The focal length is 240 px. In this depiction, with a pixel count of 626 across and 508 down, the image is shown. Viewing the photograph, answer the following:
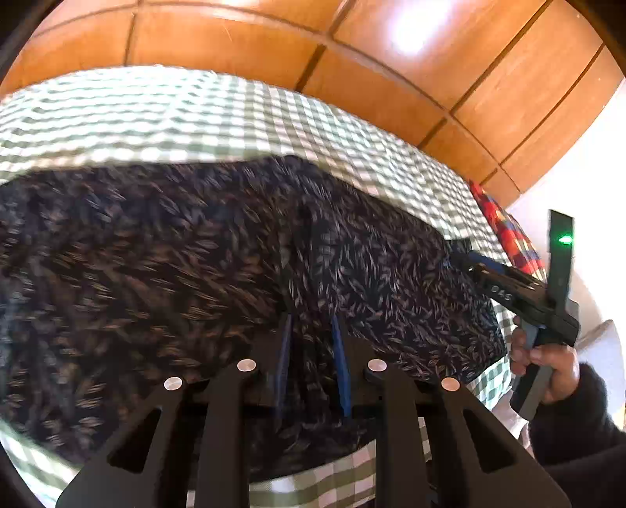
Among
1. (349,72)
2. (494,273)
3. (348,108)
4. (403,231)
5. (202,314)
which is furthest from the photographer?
(348,108)

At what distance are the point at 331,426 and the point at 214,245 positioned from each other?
12.7cm

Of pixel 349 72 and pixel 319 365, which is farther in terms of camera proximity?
pixel 349 72

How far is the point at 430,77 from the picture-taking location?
15.67 inches

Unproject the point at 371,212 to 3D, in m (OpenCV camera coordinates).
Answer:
(0.061, -0.049, 0.239)

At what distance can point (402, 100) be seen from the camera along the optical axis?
1.505 feet

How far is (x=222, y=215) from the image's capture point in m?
0.160

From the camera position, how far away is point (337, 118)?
383 millimetres

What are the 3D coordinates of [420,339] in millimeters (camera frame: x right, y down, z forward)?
(92, 68, 183)

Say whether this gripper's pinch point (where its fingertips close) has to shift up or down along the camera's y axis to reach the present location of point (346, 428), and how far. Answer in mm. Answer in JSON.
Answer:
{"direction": "down", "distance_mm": 53}

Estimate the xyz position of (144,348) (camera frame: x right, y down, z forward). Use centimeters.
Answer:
(-7.9, 4.1, 8.6)

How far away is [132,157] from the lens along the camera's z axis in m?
0.152

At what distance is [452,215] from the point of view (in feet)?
1.316

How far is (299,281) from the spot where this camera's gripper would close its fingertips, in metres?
0.037

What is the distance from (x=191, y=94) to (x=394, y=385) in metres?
0.377

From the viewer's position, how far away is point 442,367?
0.177 meters

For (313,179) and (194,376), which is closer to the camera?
(194,376)

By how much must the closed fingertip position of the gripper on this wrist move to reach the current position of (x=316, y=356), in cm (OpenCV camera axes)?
(0.2, 2.2, 0.2)

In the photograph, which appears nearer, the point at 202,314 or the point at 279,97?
the point at 202,314

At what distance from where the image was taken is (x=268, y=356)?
84 mm

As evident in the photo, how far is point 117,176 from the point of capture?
12.8 cm

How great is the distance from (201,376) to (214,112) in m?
0.287

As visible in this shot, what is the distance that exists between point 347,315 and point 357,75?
49.8 cm

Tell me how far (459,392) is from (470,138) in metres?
0.813

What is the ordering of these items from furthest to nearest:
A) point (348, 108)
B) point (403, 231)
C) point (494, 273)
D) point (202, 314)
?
point (348, 108), point (403, 231), point (494, 273), point (202, 314)

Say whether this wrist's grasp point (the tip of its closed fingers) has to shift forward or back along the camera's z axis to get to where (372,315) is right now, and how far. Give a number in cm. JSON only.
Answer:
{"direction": "forward", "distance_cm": 4.2}

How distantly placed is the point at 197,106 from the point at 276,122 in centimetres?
11.1
